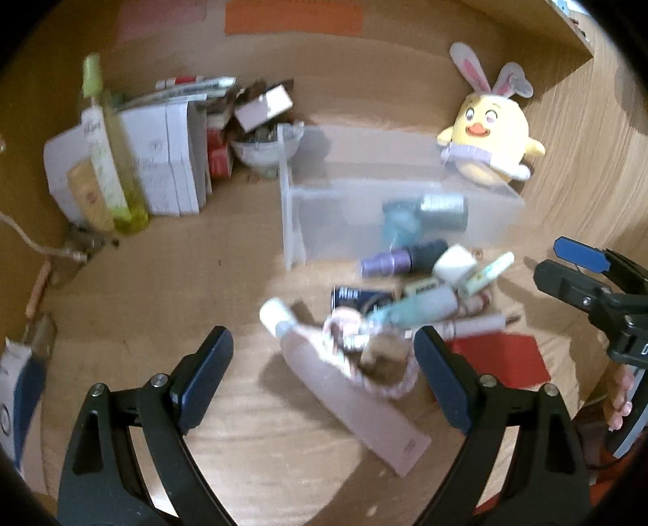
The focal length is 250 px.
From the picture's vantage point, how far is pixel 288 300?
19.3 centimetres

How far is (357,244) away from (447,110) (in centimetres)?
39.5

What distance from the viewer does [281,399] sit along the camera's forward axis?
13.9 centimetres

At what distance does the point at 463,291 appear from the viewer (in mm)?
198

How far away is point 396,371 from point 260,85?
0.34 metres

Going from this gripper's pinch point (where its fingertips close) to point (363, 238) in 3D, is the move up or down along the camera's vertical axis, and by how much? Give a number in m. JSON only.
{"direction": "up", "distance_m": 0.055}

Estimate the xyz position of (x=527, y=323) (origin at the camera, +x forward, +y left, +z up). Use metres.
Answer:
(0.183, -0.205, -0.062)

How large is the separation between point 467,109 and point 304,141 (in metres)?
0.31

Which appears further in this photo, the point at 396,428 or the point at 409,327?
the point at 409,327

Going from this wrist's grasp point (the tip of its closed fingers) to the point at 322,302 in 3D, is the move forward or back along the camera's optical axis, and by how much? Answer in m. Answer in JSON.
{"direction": "forward", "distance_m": 0.063}

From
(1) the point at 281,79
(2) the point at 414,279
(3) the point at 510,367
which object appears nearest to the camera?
(3) the point at 510,367

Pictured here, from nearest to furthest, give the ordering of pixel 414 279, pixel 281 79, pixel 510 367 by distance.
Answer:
pixel 510 367 → pixel 414 279 → pixel 281 79

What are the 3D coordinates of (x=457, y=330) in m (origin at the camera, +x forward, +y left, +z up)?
(0.140, -0.086, -0.044)

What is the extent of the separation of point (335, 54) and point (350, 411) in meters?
0.44

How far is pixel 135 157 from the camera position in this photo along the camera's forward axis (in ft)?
0.64

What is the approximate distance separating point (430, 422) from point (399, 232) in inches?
6.13

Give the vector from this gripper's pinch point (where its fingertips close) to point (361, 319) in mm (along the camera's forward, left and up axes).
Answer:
(35, -26, -4)

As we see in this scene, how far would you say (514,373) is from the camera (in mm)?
138

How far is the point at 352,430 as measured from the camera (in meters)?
0.12

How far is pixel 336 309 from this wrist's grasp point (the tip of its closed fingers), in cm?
5.2

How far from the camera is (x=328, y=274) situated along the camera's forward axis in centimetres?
21.4

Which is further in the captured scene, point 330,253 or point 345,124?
point 345,124

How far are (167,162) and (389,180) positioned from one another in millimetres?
293

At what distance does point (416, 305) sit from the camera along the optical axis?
0.542 feet

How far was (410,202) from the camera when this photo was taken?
0.18 metres

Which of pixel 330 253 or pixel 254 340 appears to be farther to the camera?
pixel 330 253

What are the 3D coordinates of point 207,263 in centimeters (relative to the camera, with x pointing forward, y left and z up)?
(21.2, 10.8, -0.1)
